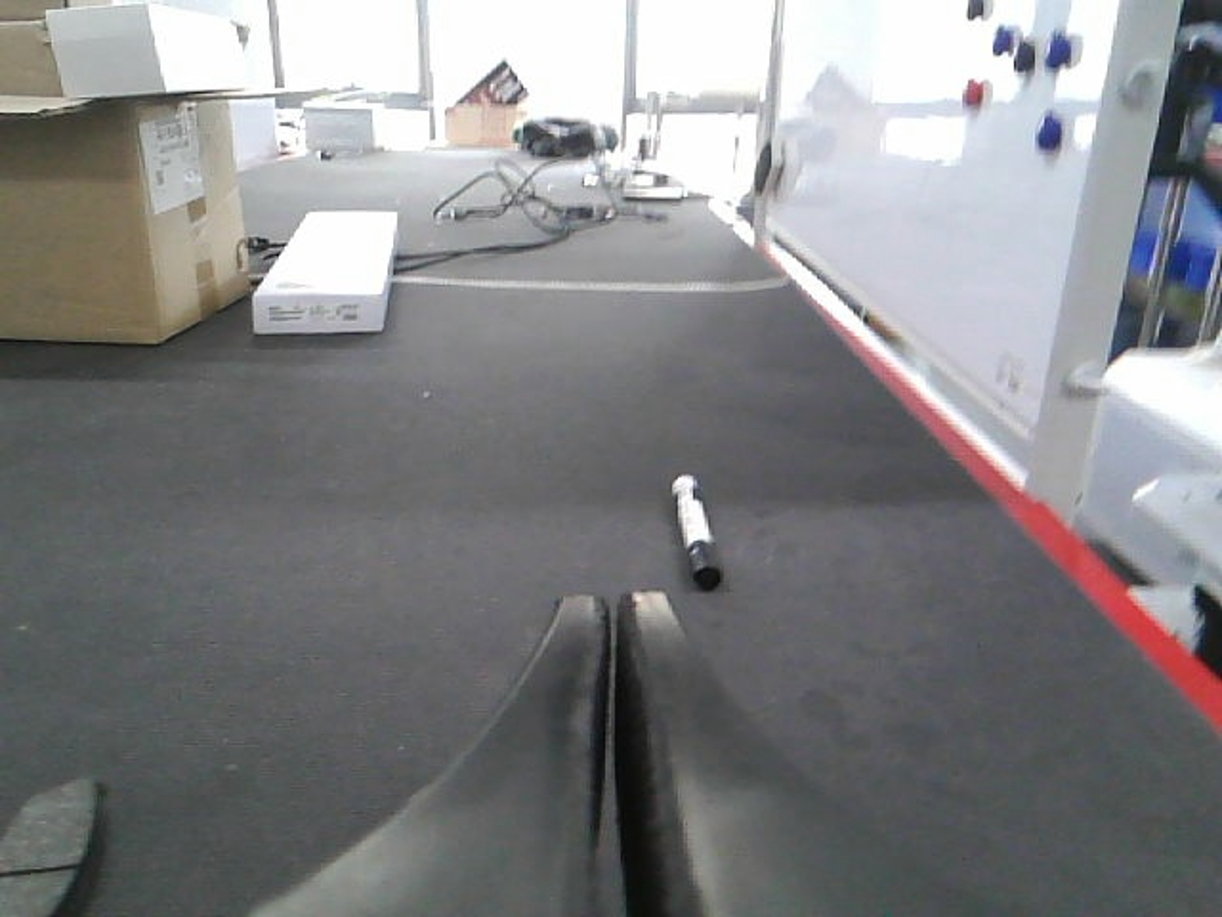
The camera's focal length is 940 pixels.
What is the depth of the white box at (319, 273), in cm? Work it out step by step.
Physical span ≈ 14.2 cm
Edge pixels: (270, 273), (392, 273)
Span in the image = 392 - 270 = 122 px
Distance = focal length × physical span / span in the image = 940 × 14.2 / 122 = 109.4 cm
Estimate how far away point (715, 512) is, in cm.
67.1
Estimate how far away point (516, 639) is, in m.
0.52
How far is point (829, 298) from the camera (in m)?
1.27
